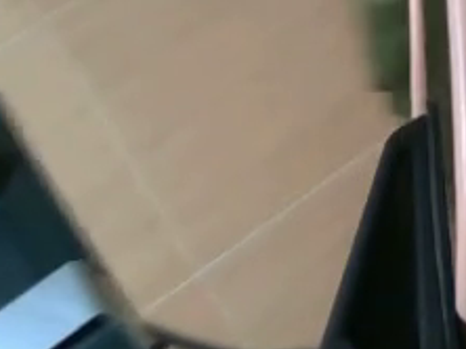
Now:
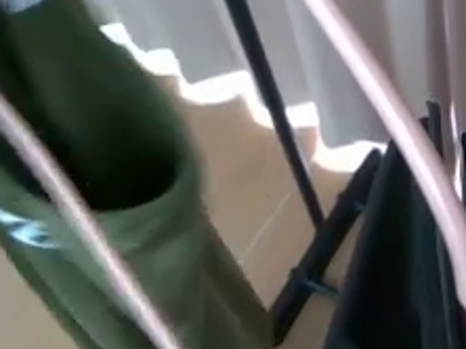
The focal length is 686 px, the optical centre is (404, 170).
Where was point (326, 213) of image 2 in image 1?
out of view
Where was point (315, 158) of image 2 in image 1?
out of view
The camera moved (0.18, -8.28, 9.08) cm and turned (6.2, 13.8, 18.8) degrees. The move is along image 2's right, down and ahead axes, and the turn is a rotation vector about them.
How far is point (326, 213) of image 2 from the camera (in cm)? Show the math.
Match in image 1: out of view, so can't triangulate
Estimated depth ≈ 116.0 cm
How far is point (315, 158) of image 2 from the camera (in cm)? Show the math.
Match in image 1: out of view, so can't triangulate
Estimated depth ≈ 121.3 cm
